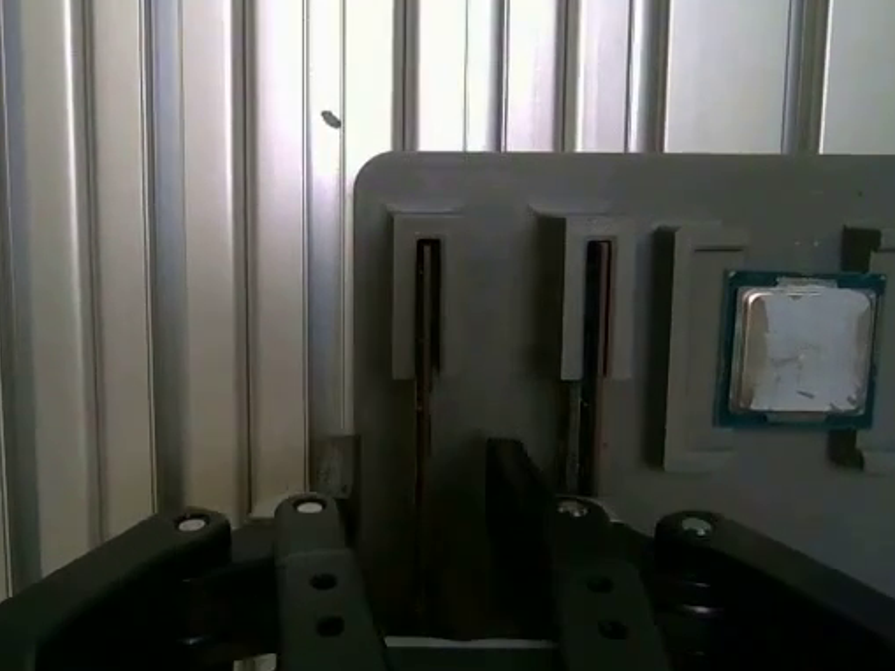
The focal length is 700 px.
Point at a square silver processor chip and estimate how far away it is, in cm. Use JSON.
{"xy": [800, 331], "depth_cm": 15.7}
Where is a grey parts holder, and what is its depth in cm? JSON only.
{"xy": [672, 223], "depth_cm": 16.3}
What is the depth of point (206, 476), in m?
0.181
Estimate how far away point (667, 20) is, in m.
0.169
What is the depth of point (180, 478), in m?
0.181
